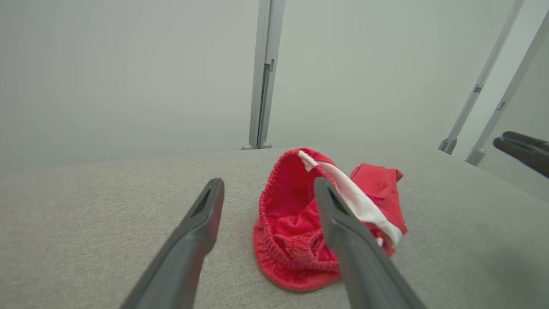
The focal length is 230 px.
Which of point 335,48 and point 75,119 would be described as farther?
point 335,48

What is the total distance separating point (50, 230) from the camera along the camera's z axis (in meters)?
0.210

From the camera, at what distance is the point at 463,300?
0.664 feet

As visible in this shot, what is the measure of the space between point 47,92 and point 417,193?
774mm

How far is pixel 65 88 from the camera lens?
50.1cm

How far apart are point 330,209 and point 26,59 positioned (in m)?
0.688

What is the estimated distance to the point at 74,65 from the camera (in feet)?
1.612

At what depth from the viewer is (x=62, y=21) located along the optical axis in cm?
45.0

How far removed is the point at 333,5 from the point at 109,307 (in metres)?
0.778

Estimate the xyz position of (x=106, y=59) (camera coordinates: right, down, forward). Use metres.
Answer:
(-0.376, -0.213, 0.510)

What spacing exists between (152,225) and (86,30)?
49.3cm

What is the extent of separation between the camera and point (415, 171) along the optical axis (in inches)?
17.48

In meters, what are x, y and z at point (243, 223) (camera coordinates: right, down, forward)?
(-0.034, 0.076, 0.248)

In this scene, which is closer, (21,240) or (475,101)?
(21,240)

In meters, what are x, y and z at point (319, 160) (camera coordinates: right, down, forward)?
(0.042, 0.006, 0.215)

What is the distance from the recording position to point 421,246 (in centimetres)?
25.3

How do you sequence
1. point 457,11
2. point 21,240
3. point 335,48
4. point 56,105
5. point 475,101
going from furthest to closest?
point 475,101 → point 457,11 → point 335,48 → point 56,105 → point 21,240

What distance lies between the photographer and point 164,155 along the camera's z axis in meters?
0.653

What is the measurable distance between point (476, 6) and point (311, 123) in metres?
0.737

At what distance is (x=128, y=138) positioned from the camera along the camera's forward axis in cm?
60.2

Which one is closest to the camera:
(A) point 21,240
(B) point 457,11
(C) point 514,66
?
(A) point 21,240

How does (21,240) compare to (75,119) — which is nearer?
(21,240)

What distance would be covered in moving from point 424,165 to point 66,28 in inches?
31.58
